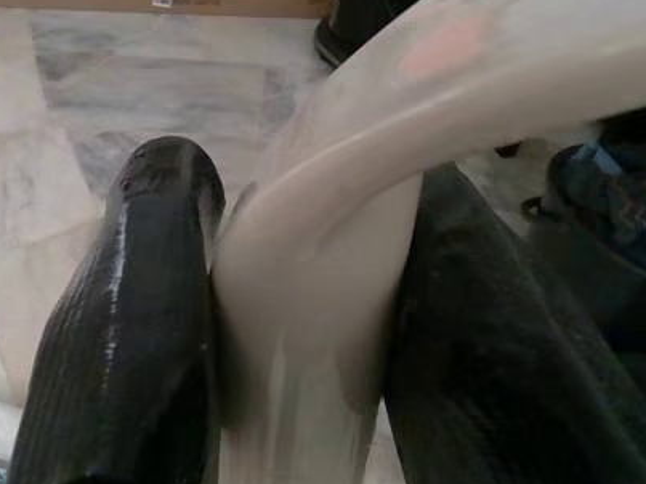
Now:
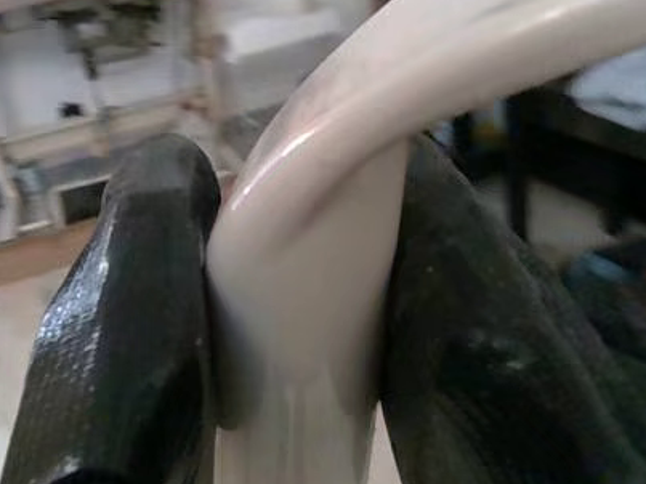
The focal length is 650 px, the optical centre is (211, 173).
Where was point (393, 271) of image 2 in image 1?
on the gripper
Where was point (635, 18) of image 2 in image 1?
moved
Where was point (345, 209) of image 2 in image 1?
on the gripper
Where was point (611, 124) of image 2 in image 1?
out of view
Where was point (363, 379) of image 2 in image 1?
on the gripper
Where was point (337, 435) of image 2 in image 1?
on the gripper
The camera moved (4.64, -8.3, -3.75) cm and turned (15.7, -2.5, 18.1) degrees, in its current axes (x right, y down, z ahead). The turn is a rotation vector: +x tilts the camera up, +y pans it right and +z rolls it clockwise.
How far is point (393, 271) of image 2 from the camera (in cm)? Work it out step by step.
Match in image 1: it moves with the camera, so can't triangulate
Estimated depth ≈ 7.0 cm
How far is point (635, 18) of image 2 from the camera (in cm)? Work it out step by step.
Match in image 1: it moved, so can't triangulate
Estimated depth ≈ 8.1 cm
